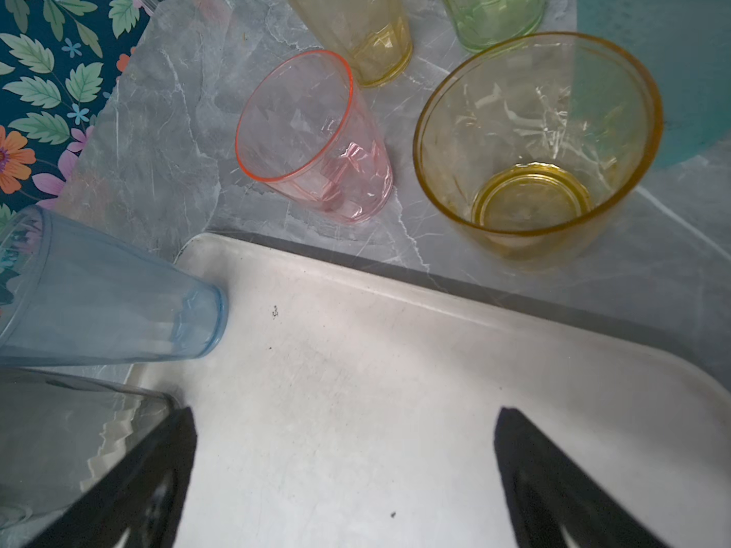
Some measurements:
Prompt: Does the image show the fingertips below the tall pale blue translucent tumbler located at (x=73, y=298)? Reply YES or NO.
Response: YES

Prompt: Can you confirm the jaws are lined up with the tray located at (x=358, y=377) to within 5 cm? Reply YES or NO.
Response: NO

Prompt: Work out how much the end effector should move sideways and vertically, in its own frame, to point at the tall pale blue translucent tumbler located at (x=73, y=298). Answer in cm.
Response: 14.4 cm left; 3.0 cm down

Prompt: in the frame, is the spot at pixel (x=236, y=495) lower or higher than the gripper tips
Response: lower

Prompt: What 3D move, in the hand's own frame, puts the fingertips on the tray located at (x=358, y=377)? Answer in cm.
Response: 1.4 cm right; 9.0 cm down; 9.5 cm forward

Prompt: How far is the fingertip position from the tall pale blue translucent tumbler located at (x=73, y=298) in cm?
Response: 17.4 cm

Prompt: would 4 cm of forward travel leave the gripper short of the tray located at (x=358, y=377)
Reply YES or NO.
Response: YES

